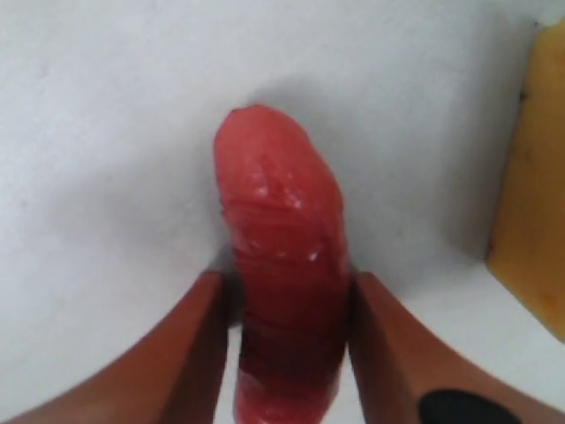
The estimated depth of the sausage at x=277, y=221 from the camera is 92 mm.
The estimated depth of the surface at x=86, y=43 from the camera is 91 mm.
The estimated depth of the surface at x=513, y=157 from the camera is 117 mm.
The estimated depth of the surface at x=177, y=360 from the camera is 76 mm.
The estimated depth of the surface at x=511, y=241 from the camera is 118 mm.
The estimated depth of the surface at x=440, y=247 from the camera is 123 mm.
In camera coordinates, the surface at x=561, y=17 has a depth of 104 mm.
